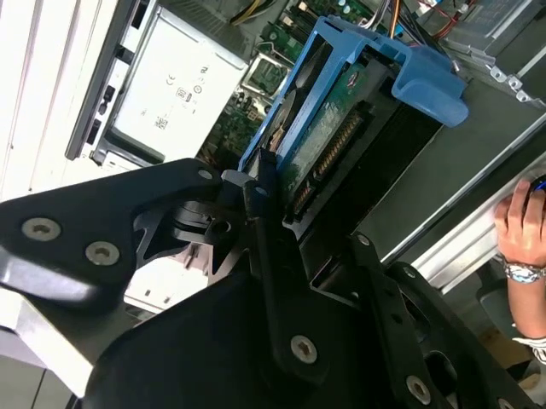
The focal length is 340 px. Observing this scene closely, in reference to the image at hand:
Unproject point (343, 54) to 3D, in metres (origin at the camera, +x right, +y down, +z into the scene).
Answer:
(0.026, -0.055, 0.123)

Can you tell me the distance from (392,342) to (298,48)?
1.265ft

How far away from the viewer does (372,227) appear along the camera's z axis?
446mm

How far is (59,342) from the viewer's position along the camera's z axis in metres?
0.06

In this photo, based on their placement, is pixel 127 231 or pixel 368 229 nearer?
pixel 127 231

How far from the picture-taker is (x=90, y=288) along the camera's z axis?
0.207ft

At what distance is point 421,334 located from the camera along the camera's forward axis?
9.9 centimetres

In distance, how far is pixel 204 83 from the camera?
0.28m

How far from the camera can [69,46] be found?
412 mm

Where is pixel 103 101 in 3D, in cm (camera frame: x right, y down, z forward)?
(-14.0, -8.4, 28.0)

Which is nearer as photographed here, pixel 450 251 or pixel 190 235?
pixel 190 235

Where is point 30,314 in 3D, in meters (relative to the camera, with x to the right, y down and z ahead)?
(-0.045, 0.021, 0.063)

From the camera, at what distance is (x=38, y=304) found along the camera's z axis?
0.205 feet

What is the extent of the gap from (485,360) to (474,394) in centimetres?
1.4

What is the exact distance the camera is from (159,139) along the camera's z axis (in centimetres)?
30.9

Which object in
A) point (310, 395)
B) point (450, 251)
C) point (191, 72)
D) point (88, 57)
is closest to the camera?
point (310, 395)

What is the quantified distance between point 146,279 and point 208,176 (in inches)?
23.22

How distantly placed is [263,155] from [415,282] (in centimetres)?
8.1

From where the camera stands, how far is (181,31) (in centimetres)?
25.9

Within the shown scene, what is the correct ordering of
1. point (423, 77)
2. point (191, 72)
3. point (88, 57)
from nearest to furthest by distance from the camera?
point (423, 77)
point (191, 72)
point (88, 57)

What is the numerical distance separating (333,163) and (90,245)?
0.252ft

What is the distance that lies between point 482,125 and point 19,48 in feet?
1.81

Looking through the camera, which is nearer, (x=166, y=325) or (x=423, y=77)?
(x=166, y=325)
